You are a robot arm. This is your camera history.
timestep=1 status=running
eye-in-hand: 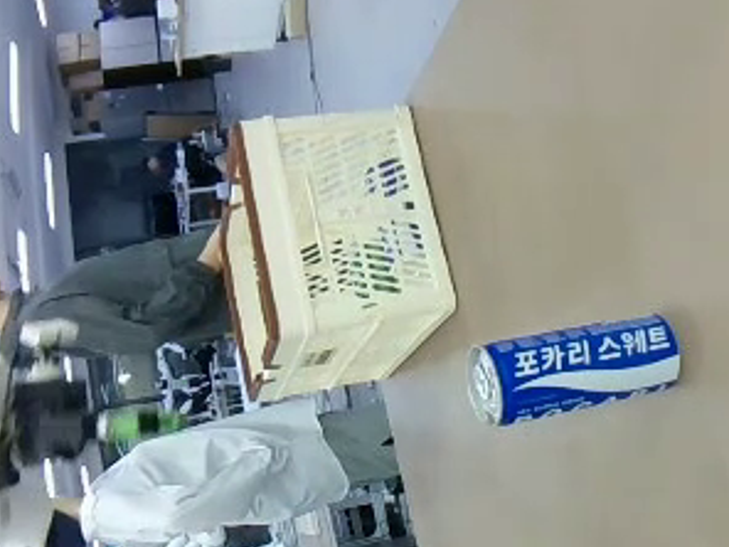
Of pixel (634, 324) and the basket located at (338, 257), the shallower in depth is pixel (634, 324).
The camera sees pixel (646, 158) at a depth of 22.1 inches.
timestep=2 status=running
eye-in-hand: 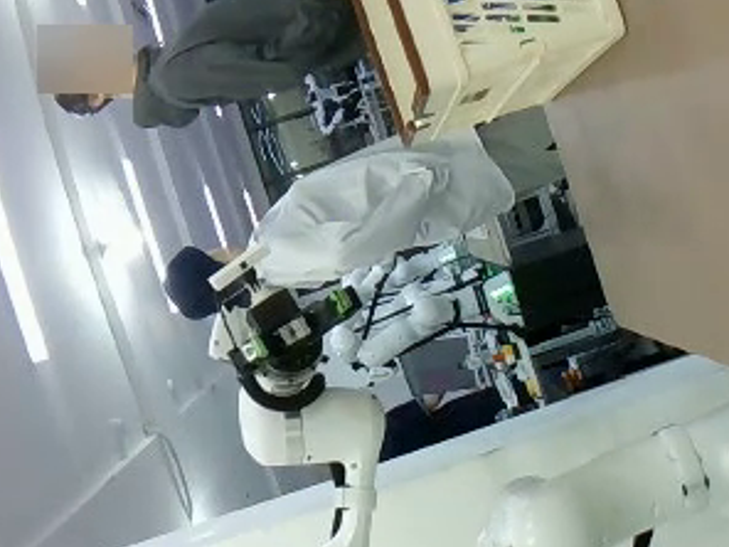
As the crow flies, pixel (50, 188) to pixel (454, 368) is 83.0 inches.
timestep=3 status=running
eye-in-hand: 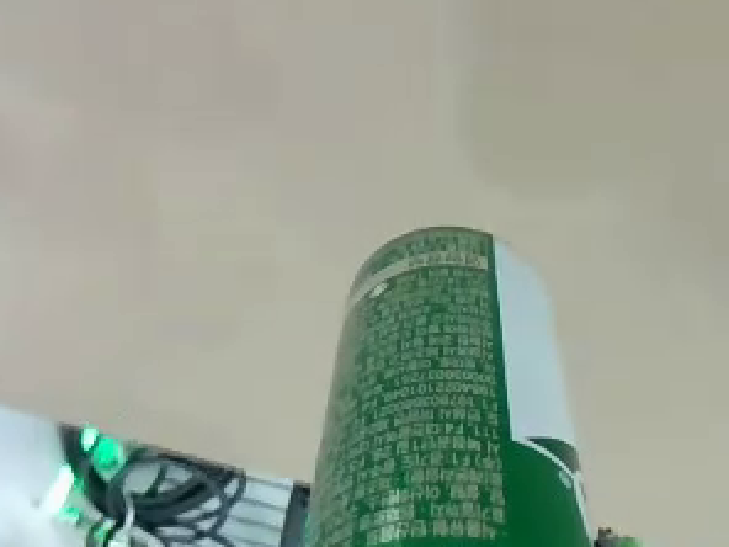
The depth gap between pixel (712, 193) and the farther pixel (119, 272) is 4.0 inches.
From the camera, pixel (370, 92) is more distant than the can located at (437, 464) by 7.1 inches.
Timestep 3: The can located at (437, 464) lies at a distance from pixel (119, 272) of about 11.6 inches.
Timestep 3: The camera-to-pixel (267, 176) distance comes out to 13.4 inches.
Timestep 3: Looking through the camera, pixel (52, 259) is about 15.7 inches away.
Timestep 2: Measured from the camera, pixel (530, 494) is 38.2 inches away.
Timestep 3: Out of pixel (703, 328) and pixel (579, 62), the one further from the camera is pixel (703, 328).
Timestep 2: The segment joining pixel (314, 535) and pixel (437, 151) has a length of 36.9 inches.
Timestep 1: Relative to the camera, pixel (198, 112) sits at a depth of 234.5 inches.
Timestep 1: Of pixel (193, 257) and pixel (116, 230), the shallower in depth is pixel (193, 257).
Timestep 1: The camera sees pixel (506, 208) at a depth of 31.3 inches.
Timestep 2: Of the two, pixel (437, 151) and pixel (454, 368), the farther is pixel (454, 368).
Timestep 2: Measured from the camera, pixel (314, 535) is 77.6 inches away.
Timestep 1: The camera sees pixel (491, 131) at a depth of 31.7 inches.
